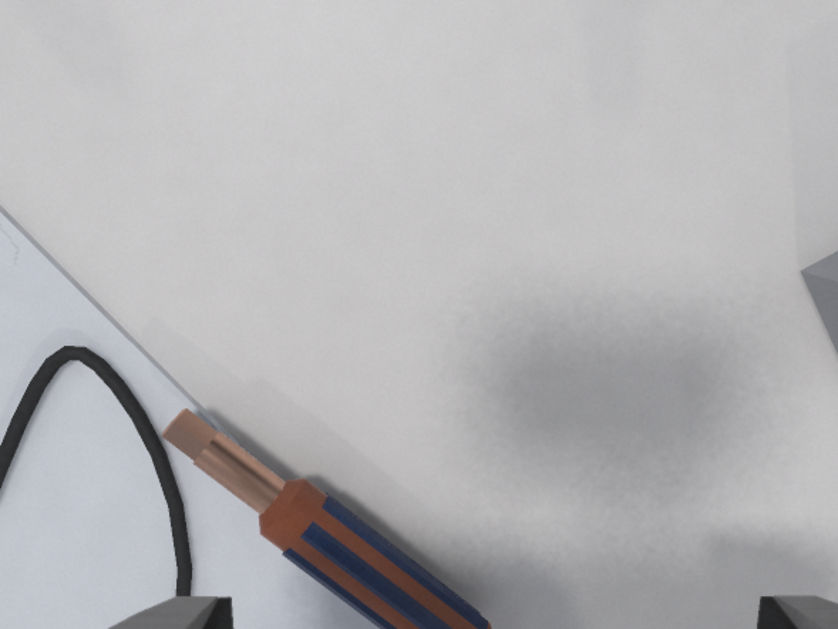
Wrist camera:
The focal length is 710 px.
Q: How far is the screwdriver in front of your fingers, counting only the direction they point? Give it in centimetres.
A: 4.4
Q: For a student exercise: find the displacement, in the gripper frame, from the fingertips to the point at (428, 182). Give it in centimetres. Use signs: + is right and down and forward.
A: -1.3, -7.5, +6.3
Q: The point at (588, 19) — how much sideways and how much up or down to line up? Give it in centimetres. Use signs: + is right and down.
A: +2.4, -11.1
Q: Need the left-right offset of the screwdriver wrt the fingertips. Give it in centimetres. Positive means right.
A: -3.3
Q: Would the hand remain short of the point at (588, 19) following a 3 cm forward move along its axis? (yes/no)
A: yes
